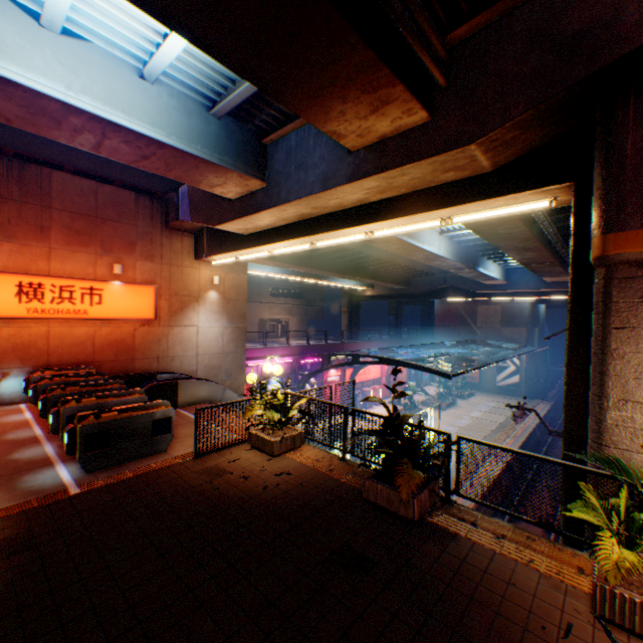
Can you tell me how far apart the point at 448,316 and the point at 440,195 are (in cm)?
4353

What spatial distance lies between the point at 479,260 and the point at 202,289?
873 inches

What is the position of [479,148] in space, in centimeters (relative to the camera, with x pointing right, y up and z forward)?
(311, 341, 632)

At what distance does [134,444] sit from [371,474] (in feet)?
17.9

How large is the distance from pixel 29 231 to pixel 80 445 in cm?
969

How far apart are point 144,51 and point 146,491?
9361mm

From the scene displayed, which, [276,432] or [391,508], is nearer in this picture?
[391,508]

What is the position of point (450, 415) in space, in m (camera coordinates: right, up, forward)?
(13.21, -9.61, 32.91)

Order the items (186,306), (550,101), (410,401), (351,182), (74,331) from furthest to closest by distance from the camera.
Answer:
(410,401), (186,306), (74,331), (351,182), (550,101)

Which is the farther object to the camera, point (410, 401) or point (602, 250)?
point (410, 401)

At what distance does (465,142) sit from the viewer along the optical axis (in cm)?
620

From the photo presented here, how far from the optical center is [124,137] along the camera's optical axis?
7762mm

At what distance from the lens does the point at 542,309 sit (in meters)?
51.2

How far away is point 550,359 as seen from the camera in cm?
7519

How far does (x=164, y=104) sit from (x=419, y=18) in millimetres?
6054

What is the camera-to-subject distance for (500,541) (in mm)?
5035

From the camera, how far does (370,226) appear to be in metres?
9.61

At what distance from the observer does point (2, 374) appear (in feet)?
37.5

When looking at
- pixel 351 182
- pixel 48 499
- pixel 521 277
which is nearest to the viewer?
pixel 48 499

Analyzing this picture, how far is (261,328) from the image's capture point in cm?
5341

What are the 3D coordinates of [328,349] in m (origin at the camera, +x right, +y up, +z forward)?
(0.63, -2.67, 31.08)

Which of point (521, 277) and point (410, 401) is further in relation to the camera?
point (521, 277)

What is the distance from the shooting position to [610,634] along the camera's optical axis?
11.7 ft
